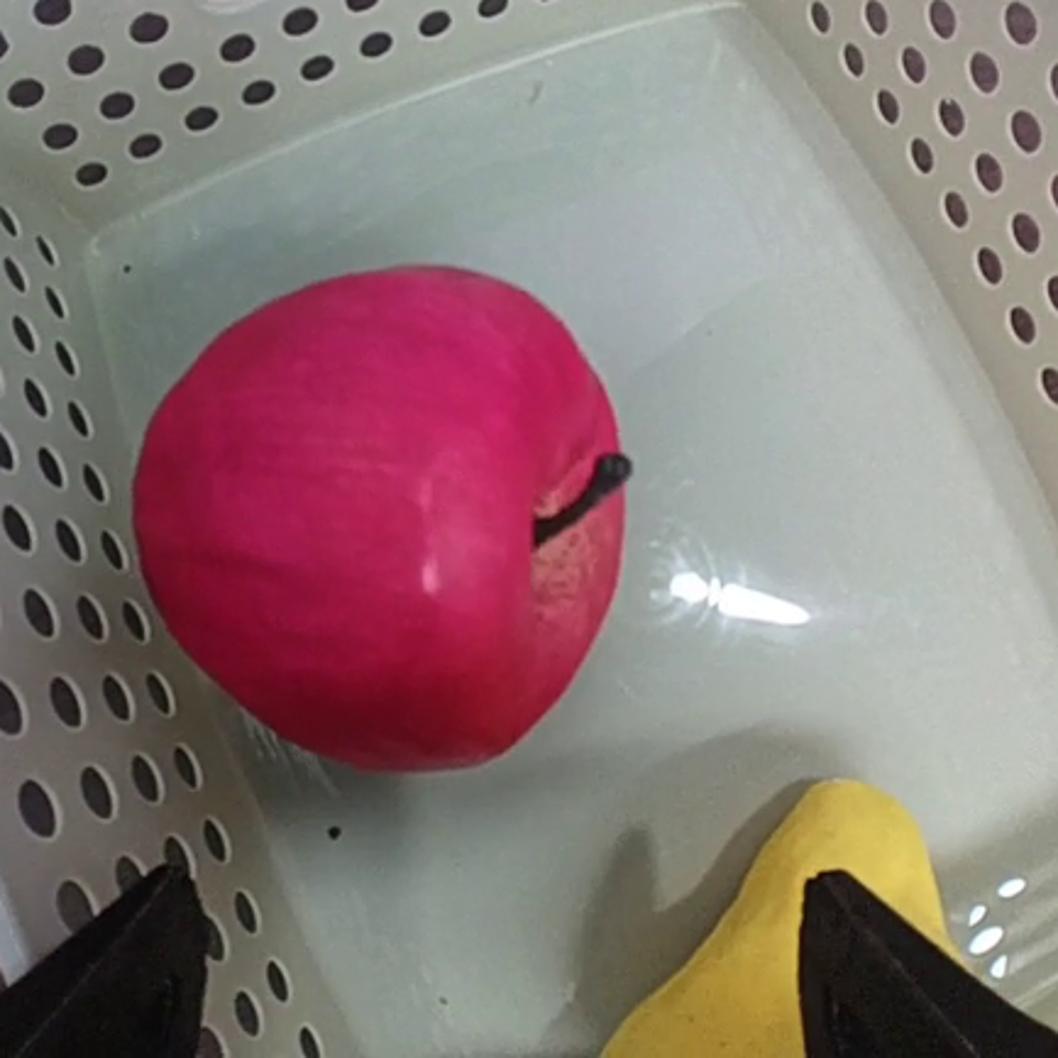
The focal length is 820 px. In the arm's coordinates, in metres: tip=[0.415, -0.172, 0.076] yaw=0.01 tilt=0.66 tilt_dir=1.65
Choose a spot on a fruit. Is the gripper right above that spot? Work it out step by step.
Fruit: at (382, 472)
Going straight down, the gripper lands at: (517, 834)
Gap right in the image ≈ -0.013 m
Gap up in the image ≈ 0.055 m
Image right, in the arm's axes = (cos(yaw), sin(yaw)) = (cos(0.01), sin(0.01)) = (1.000, 0.010)
Image up, in the arm's axes = (-sin(yaw), cos(yaw)) = (-0.010, 1.000)
Move = gap right × image right + gap up × image up = -0.013 × (1.000, 0.010) + 0.055 × (-0.010, 1.000) = (-0.014, 0.055) m
Target = tip + move = (0.415, -0.172) + (-0.014, 0.055) = (0.401, -0.117) m
Distance to move = √((-0.014)² + 0.055²) = 0.057 m
Lined up (within 0.02 m)? 0.057 ≥ 0.02, so no
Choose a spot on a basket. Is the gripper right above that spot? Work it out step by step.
Basket: at (893, 252)
Going straight down, the gripper lands at: (517, 834)
Gap right in the image ≈ 0.090 m
Gap up in the image ≈ 0.128 m
Image right, in the arm's axes = (cos(yaw), sin(yaw)) = (cos(0.01), sin(0.01)) = (1.000, 0.010)
Image up, in the arm's axes = (-sin(yaw), cos(yaw)) = (-0.010, 1.000)
Move = gap right × image right + gap up × image up = 0.090 × (1.000, 0.010) + 0.128 × (-0.010, 1.000) = (0.089, 0.129) m
Target = tip + move = (0.415, -0.172) + (0.089, 0.129) = (0.504, -0.043) m
Distance to move = √(0.089² + 0.129²) = 0.157 m
Lined up (within 0.02 m)? 0.157 ≥ 0.02, so no
